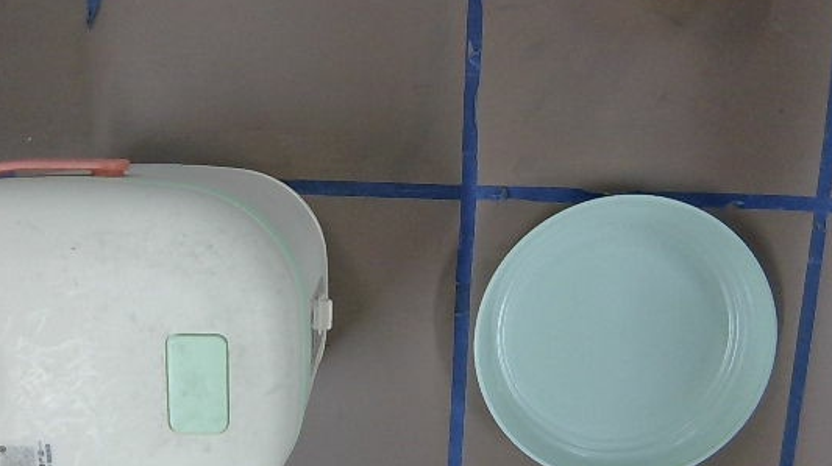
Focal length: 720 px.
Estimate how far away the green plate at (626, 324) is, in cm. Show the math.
Actual span ≈ 20.4 cm
Edges: (475, 339), (776, 339)
Span in the image = 776 - 475 = 301 px
Distance from the camera = focal length × actual span / span in the image = 720 × 20.4 / 301 = 48.8 cm
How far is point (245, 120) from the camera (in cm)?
47.6
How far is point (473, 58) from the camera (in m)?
0.470
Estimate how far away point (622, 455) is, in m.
0.505
